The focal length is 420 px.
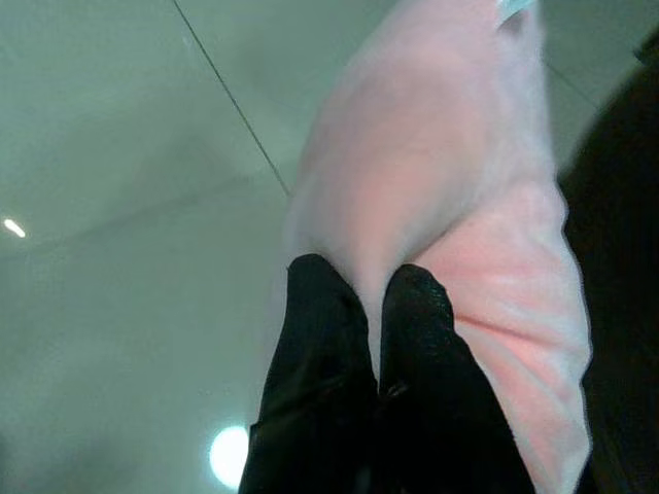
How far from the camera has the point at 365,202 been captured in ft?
0.307

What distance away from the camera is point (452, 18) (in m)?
0.159

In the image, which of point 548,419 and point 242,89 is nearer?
point 548,419

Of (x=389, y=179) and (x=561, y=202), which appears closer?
(x=389, y=179)

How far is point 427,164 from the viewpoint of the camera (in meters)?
0.107

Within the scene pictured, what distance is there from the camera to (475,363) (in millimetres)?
65

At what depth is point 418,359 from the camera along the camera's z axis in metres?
0.063

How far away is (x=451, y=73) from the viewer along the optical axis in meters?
0.135

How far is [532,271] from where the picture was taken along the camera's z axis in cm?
12.3

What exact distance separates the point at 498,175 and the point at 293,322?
0.084 metres

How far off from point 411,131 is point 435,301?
0.055 m

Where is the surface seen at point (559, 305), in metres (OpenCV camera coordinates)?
(0.067, 0.019, 0.123)

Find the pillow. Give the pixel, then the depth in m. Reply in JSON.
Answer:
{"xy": [454, 196], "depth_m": 0.112}

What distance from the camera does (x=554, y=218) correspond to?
133mm

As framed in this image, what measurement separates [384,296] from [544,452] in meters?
0.064

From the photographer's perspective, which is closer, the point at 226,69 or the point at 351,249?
the point at 351,249

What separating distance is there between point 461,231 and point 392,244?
0.035m

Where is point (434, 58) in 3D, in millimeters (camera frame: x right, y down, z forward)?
(34, -61, 139)
